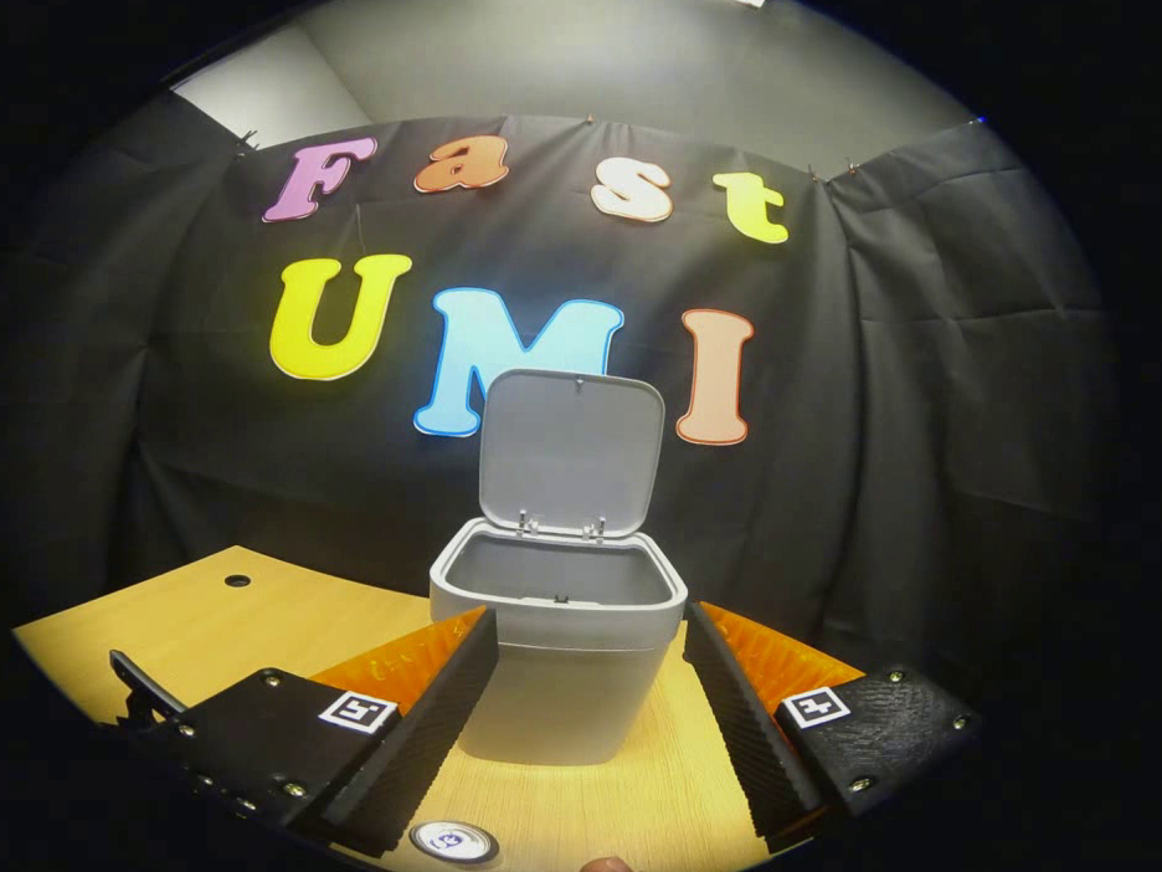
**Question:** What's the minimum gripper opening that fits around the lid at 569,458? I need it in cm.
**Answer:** 19.5 cm, roughly.

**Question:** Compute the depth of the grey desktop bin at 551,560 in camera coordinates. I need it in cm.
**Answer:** About 43.4 cm from the camera.

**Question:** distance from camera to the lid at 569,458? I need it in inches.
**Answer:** Close to 16.7 in.

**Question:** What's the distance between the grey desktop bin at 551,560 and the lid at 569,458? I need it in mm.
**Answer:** Estimated: 137 mm.

